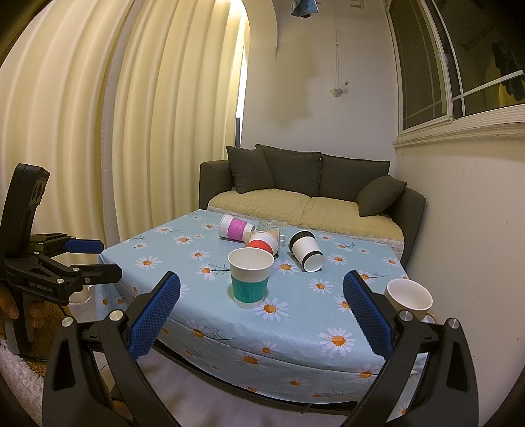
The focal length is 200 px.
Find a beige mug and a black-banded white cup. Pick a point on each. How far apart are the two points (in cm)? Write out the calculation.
Beige mug: pixel (405, 294), depth ≈ 27.6 cm
Black-banded white cup: pixel (303, 245), depth ≈ 47.2 cm
Gap across the image ≈ 17.6 cm
Depth gap = 47.2 − 27.6 = 19.6 cm
Total distance = √(gap across the image² + depth gap²) = √(17.6² + 19.6²) = 26.3 cm
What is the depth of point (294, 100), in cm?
151.3
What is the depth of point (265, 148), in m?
1.55
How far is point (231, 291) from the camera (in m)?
0.37
